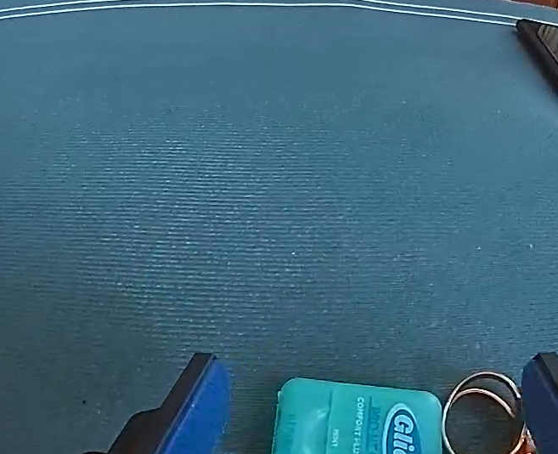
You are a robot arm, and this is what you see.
(1) What's the depth of the spot at x=475, y=309 in this frame? No need to be exact.
Solution: The depth is 18 centimetres.
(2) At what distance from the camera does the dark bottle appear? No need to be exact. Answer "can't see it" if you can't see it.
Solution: can't see it
(3) please estimate depth for the teal mat at x=126, y=212
No need to be exact. Answer "can't see it" if you can't see it.
Solution: About 21 centimetres.
(4) What's the z-distance of the spot at x=223, y=263 from the camera? No need to be exact.
Solution: About 20 centimetres from the camera.
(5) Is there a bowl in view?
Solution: nope
(6) What's the z-distance of the teal floss box from the camera? No need to be exact. Answer "can't see it" if you can't see it.
Solution: 14 centimetres.
